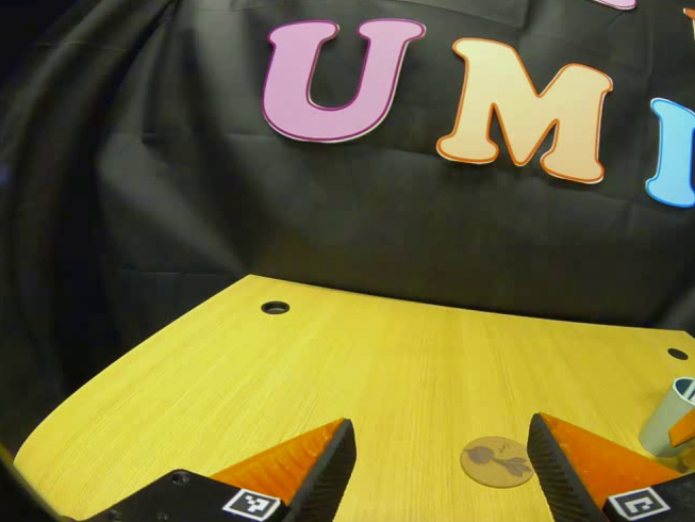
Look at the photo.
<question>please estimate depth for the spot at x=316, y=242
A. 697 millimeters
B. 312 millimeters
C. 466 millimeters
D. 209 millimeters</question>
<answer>A</answer>
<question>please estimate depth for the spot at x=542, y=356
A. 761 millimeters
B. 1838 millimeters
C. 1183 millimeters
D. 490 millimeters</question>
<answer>D</answer>
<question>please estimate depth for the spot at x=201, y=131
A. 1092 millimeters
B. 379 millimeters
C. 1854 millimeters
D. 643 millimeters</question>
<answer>D</answer>
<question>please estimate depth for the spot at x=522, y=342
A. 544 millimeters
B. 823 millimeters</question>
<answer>A</answer>
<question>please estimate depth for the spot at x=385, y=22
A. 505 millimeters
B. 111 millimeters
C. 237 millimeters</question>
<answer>A</answer>
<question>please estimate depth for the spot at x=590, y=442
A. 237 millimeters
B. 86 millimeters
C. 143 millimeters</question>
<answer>B</answer>
